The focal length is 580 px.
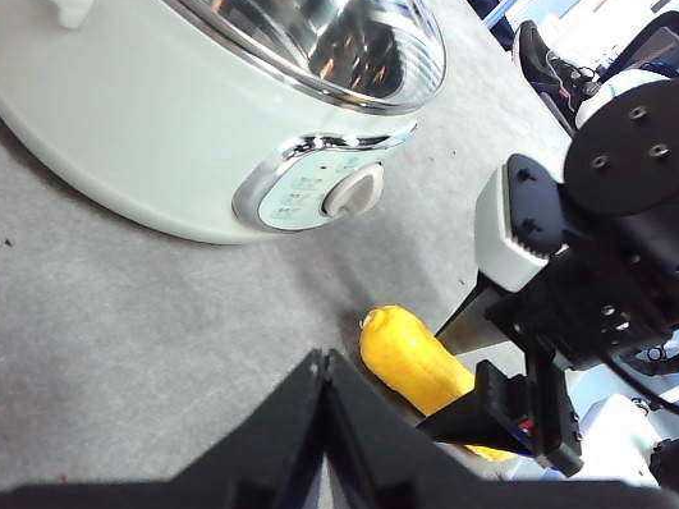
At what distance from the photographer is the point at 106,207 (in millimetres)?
295

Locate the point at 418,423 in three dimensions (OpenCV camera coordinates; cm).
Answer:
(5.0, 10.8, 37.3)

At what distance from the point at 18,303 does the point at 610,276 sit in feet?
0.900

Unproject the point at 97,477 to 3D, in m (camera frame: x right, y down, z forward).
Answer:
(-0.100, 0.092, 0.239)

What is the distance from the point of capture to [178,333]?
0.299 metres

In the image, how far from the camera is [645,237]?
0.260 meters

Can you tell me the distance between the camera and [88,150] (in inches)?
10.32

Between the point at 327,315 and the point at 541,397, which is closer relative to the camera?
the point at 541,397

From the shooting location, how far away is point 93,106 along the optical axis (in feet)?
0.814

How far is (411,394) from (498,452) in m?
0.070

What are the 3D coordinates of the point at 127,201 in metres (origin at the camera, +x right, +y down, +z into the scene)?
(-0.104, -0.026, 0.282)

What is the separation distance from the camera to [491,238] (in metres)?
0.275

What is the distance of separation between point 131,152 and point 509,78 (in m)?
0.738

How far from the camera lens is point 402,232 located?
19.07 inches

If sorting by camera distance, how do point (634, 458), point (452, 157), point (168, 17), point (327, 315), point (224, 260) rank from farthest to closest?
point (452, 157) > point (634, 458) > point (327, 315) > point (224, 260) > point (168, 17)

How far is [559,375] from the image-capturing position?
32.7 cm

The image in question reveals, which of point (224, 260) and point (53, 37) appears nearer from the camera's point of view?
point (53, 37)

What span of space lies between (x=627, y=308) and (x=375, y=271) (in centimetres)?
18.3

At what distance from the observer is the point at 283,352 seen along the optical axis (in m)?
0.336

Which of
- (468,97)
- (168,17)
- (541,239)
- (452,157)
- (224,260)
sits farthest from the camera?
(468,97)

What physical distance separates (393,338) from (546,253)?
0.373ft

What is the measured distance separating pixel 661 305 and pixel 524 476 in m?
0.178

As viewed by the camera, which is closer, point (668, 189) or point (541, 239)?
point (668, 189)
